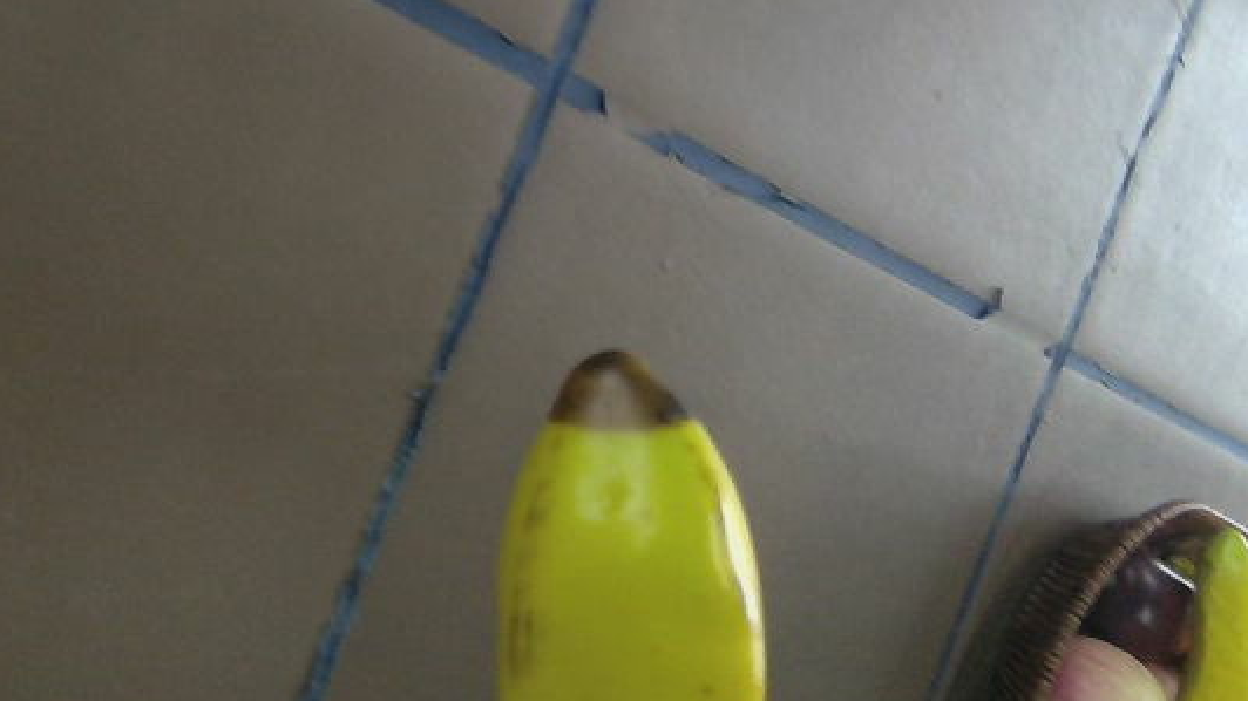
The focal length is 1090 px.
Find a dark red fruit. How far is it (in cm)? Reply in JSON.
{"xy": [1138, 615], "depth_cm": 61.1}
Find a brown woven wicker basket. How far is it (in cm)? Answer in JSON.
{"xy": [1176, 528], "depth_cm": 63.2}
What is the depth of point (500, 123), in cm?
35.0
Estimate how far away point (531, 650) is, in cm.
13.5
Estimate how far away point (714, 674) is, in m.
0.130
